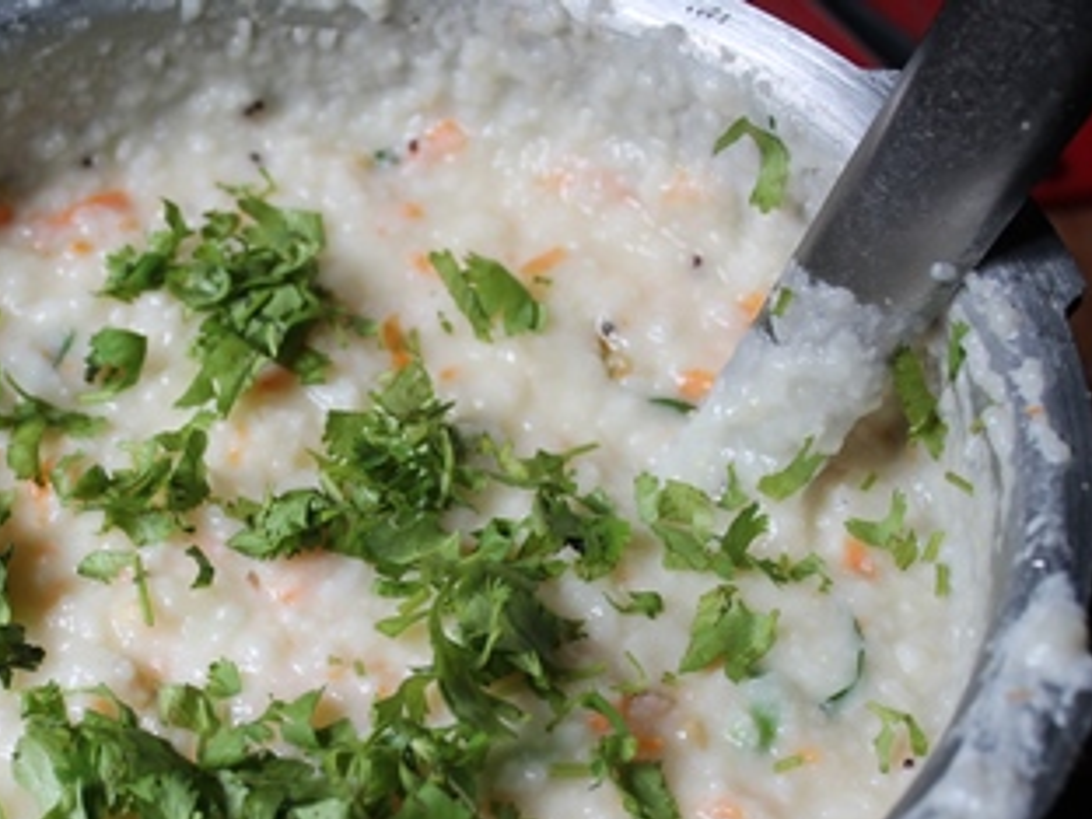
Operator: How far does the green herb leaf near (488, 295) lie from the point of view of this shot?
Options: 59.5 cm | 138.4 cm | 39.0 cm | 90.7 cm
Robot: 39.0 cm
